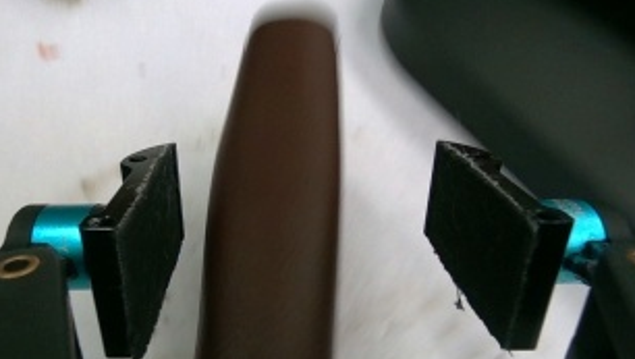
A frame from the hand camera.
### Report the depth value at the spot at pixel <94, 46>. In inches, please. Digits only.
9

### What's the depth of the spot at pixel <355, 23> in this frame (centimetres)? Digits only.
27

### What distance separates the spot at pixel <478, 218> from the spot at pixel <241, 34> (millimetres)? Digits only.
195

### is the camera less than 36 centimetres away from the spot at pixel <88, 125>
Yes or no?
yes

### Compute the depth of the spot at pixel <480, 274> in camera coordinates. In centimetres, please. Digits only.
9

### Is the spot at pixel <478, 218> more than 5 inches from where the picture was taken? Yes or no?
no

